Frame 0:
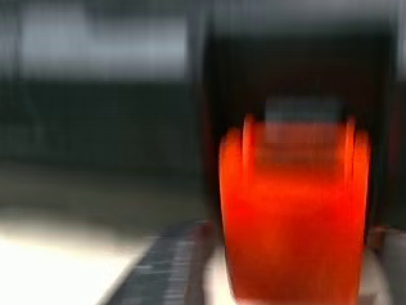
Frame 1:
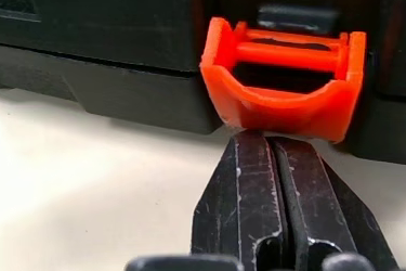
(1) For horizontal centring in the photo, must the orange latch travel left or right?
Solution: left
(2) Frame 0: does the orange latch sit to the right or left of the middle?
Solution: right
